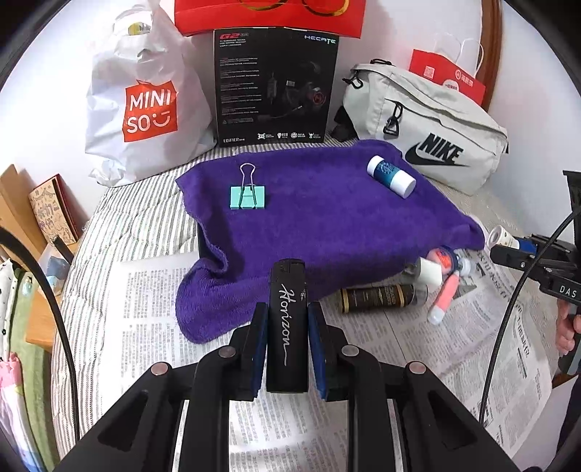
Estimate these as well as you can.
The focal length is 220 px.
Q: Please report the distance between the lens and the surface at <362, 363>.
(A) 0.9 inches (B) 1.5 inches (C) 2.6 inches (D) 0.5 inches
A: (C) 2.6 inches
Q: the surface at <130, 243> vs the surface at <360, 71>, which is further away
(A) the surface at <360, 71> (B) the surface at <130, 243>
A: (A) the surface at <360, 71>
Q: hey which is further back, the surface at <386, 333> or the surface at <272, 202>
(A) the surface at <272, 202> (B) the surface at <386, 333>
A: (A) the surface at <272, 202>
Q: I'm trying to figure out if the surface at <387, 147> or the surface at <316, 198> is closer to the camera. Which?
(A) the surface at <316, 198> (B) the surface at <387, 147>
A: (A) the surface at <316, 198>
